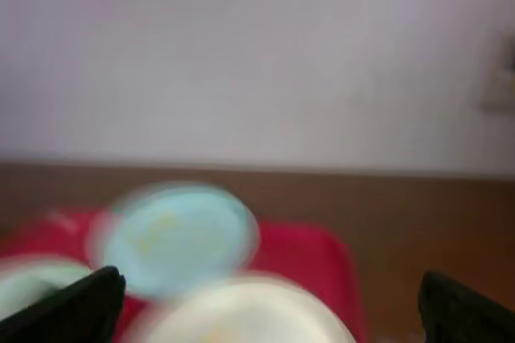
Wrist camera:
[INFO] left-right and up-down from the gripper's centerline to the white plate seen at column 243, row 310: 2.6cm to the left, 17.9cm down
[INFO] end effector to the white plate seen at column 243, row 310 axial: 14.6cm
